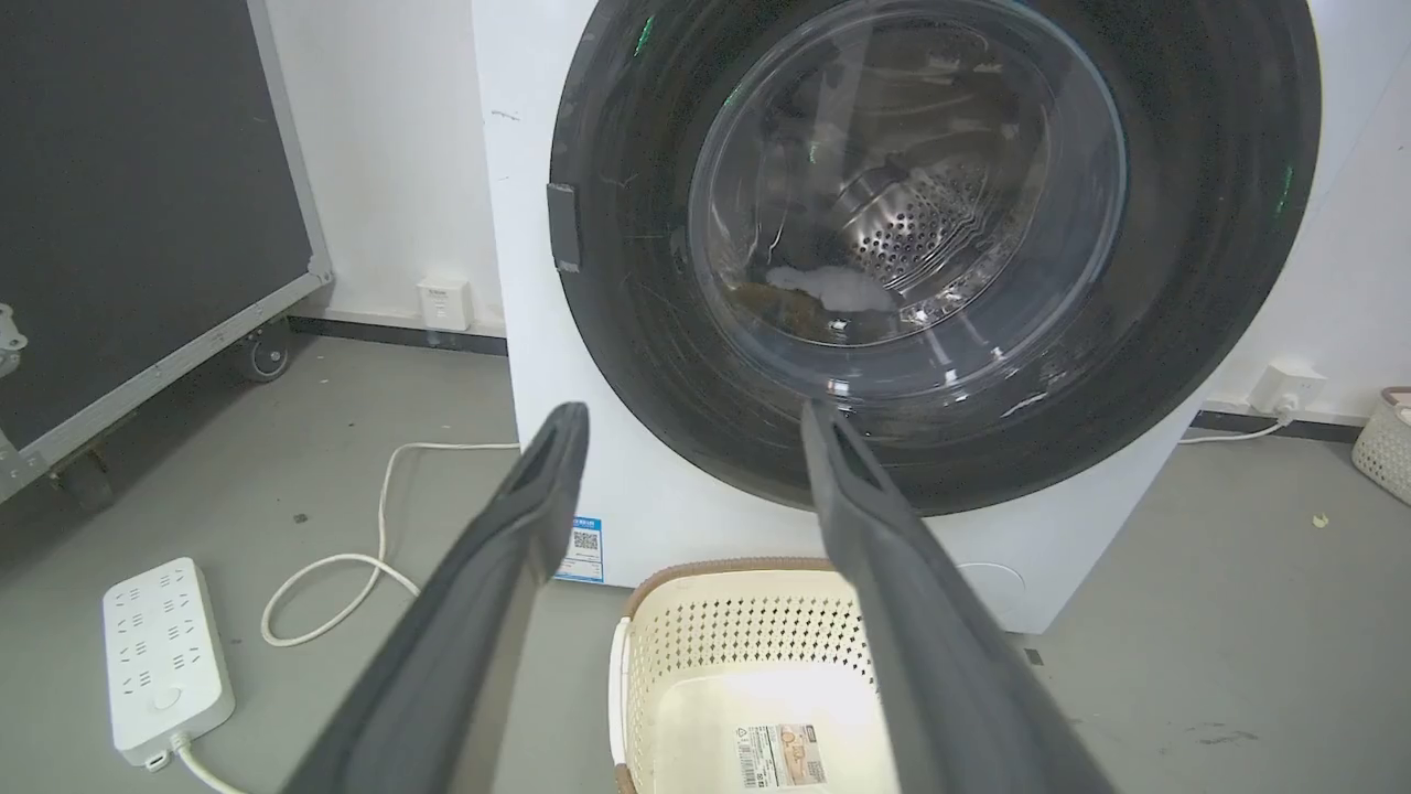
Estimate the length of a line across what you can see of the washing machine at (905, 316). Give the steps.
Actual size: about 55.7 cm
Edge pixels: (506, 316), (1253, 316)
Size in pixels = 1253 - 506 = 747 px
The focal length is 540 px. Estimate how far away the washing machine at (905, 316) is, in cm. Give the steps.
Depth = focal length * actual size / size in pixels = 540 * 55.7 / 747 = 40.3 cm
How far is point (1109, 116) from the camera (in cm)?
33.1
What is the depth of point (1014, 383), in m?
0.424
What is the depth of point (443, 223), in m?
1.022
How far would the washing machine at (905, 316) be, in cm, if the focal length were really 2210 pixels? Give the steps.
Depth = focal length * actual size / size in pixels = 2210 * 55.7 / 747 = 164.8 cm
